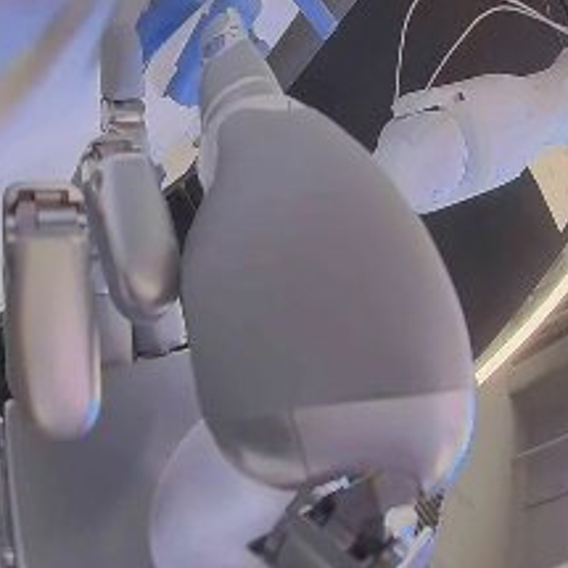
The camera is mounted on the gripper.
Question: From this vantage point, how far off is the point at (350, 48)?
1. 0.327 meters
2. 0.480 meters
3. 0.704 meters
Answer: 3

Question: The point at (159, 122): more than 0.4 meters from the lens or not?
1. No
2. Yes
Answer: 1

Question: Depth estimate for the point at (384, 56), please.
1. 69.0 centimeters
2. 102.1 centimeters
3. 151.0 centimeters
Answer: 1

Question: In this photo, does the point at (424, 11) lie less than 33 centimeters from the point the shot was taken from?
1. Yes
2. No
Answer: 2

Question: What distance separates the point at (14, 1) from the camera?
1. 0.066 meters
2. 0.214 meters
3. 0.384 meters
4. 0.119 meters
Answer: 1

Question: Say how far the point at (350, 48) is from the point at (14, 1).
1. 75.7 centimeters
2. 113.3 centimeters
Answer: 1

